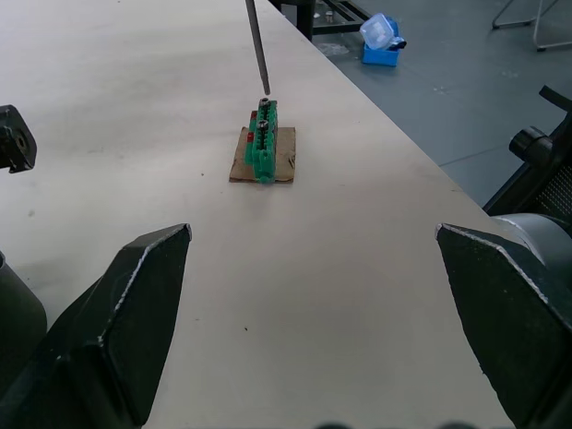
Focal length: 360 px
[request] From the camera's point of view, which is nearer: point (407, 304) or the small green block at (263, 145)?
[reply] Point (407, 304)
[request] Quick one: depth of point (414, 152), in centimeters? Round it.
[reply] ~17cm
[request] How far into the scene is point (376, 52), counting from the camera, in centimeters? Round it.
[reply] ~158cm
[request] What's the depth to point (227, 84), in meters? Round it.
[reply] ~0.22m
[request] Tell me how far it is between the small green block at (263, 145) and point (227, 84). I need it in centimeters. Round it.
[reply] ~8cm
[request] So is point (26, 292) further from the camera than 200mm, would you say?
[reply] No
